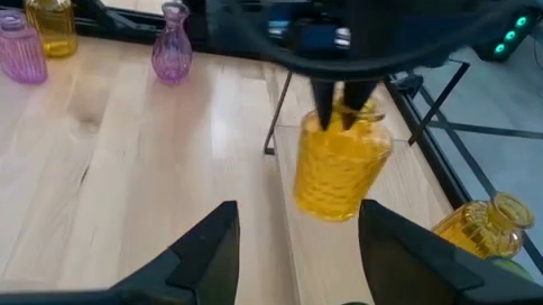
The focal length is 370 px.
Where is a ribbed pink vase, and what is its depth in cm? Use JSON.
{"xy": [15, 35], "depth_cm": 44.8}
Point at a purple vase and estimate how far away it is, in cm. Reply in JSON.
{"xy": [172, 58], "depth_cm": 52.9}
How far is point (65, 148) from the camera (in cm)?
42.8
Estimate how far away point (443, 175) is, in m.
0.521
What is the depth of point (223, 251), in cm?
7.7
